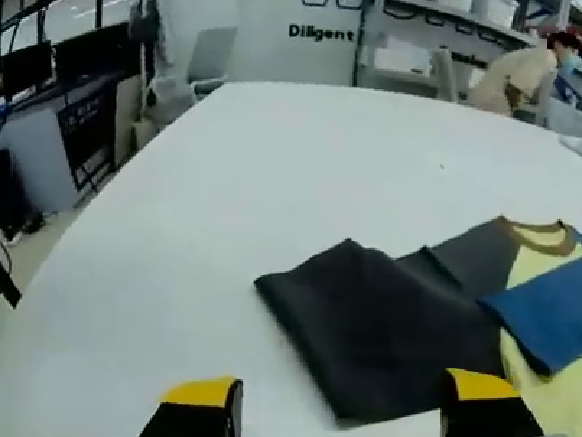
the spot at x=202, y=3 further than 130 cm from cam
yep
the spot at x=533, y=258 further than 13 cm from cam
yep
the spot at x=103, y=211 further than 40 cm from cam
nope
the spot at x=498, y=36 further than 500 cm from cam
nope
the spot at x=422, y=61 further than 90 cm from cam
yep
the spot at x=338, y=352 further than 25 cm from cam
nope
